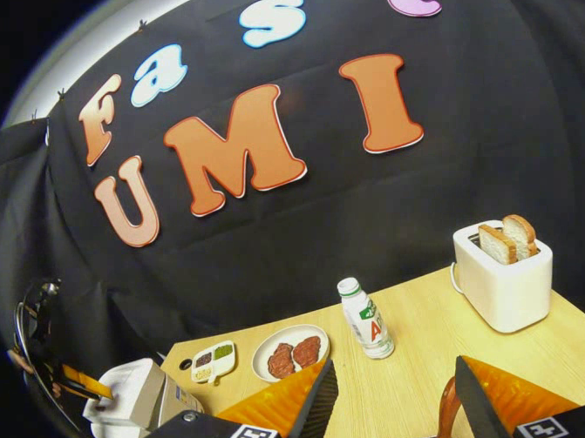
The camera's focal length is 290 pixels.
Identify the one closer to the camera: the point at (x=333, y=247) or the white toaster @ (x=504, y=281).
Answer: the white toaster @ (x=504, y=281)
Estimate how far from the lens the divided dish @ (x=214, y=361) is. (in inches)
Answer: about 27.1 in
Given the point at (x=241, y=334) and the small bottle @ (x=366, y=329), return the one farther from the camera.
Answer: the point at (x=241, y=334)
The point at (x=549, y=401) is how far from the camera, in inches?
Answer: about 1.9 in
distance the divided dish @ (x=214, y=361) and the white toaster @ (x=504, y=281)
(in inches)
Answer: about 29.7 in
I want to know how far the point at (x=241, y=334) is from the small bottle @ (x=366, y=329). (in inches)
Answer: about 20.0 in
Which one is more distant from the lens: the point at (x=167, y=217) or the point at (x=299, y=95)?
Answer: the point at (x=167, y=217)
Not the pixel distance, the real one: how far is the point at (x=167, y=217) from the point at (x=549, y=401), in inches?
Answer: about 38.0 in
